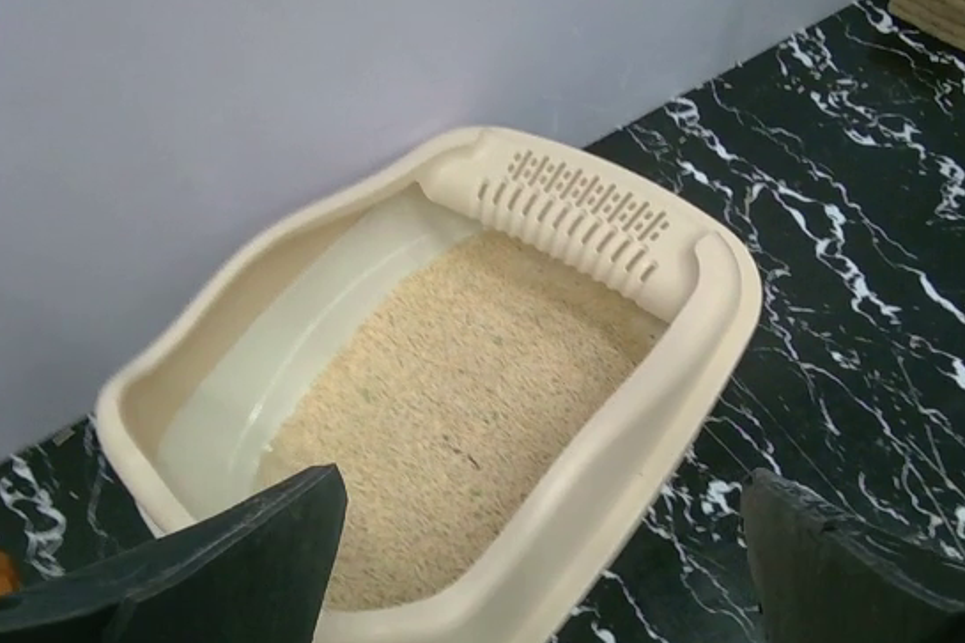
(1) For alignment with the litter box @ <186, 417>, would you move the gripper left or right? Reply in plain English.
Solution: Left for the litter box @ <186, 417>.
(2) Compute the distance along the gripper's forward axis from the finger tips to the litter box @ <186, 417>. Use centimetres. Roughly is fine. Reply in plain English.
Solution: The litter box @ <186, 417> is 19 centimeters ahead.
